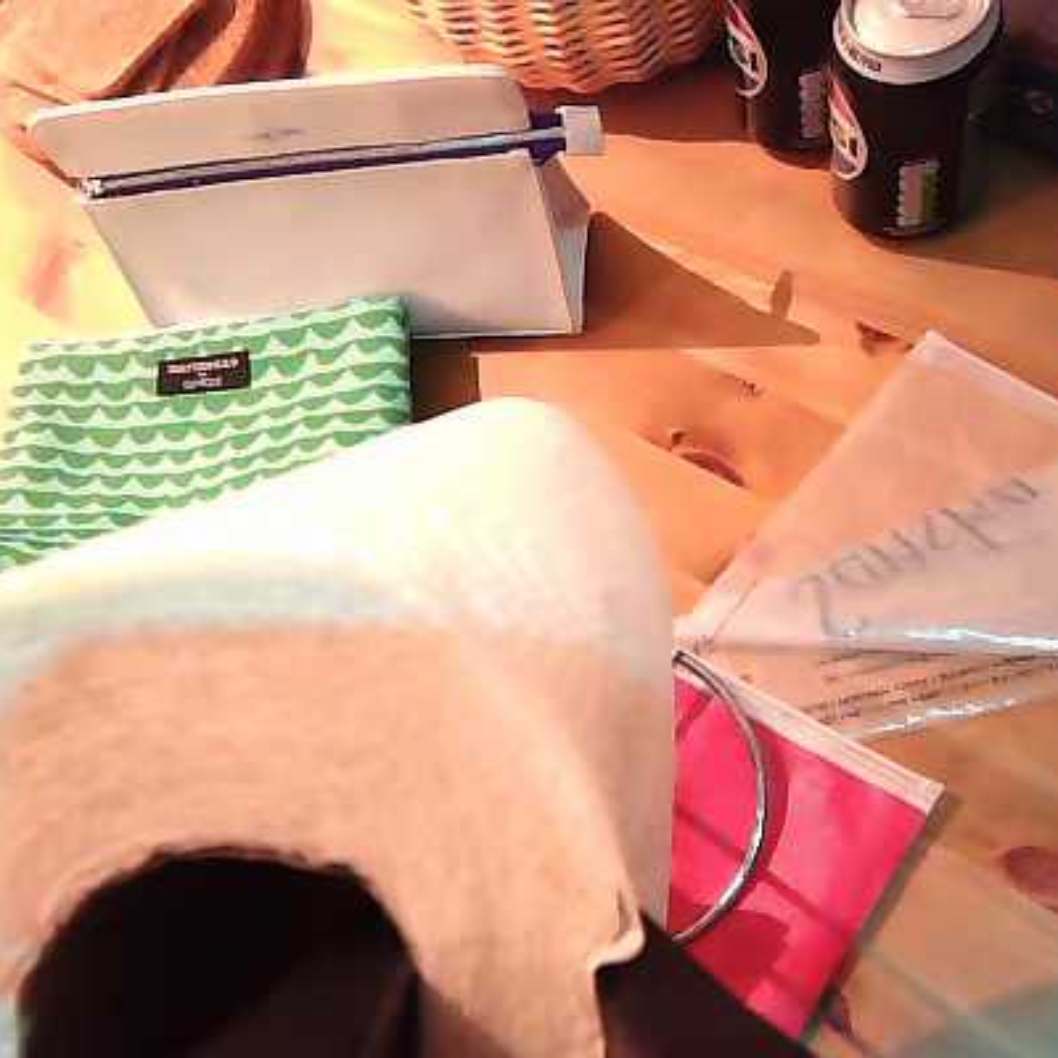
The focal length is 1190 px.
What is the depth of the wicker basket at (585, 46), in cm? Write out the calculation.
Physical size ~ 12.2 cm
Edges: (456, 46), (704, 46)
Size in pixels = 704 - 456 = 248 px
Depth = focal length * physical size / size in pixels = 1190 * 12.2 / 248 = 58.5 cm
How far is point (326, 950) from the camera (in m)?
0.106
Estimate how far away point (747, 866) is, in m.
0.480
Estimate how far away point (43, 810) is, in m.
0.111
